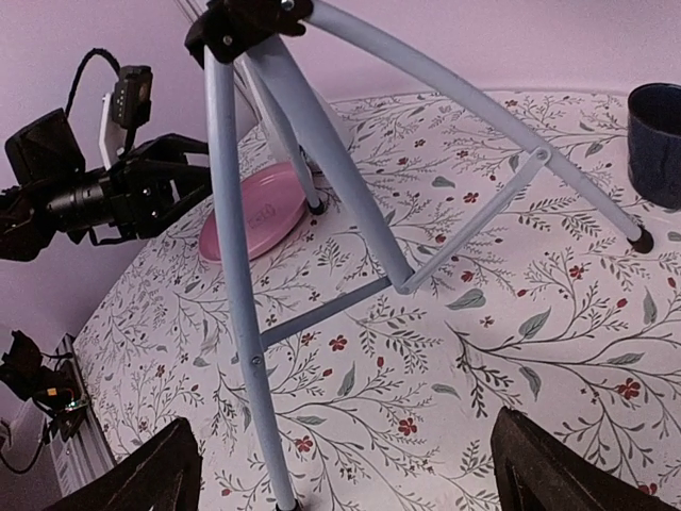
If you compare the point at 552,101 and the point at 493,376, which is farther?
the point at 552,101

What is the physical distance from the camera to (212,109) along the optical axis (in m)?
0.142

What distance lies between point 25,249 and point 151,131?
531 mm

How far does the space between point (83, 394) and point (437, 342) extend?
538 mm

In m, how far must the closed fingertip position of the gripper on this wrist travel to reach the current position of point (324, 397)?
0.211

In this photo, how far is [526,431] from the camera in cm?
7.8

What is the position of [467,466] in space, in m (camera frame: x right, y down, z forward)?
(0.084, 0.143, 0.205)

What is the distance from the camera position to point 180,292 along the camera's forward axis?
1.662ft

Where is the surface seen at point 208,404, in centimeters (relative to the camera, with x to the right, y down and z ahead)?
(-14.1, 15.8, 34.2)

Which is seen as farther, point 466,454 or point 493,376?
point 493,376

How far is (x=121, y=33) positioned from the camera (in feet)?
1.963

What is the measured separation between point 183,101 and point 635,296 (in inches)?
35.46

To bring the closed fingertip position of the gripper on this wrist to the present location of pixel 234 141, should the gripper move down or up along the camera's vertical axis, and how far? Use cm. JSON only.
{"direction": "up", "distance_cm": 10.2}

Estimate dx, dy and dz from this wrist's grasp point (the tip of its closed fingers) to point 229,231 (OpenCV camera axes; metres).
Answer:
(-0.052, -0.062, 0.064)

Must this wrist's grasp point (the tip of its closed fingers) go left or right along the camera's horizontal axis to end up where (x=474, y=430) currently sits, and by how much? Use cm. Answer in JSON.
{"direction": "right", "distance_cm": 9.0}

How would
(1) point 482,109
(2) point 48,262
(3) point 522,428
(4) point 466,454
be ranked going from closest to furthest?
(3) point 522,428, (1) point 482,109, (4) point 466,454, (2) point 48,262

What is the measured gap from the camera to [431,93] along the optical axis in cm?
55.1

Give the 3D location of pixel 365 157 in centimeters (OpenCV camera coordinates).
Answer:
(3.4, -13.8, 50.8)

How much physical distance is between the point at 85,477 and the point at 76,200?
37.0cm

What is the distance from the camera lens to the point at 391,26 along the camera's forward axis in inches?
20.34

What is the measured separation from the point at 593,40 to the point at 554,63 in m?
0.072

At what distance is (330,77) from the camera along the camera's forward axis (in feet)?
2.251

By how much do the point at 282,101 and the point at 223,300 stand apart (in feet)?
1.074

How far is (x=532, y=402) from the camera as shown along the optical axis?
212mm

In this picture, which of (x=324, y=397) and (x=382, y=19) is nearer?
(x=324, y=397)

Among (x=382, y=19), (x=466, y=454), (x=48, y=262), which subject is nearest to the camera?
(x=466, y=454)

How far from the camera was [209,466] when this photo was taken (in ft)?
0.950
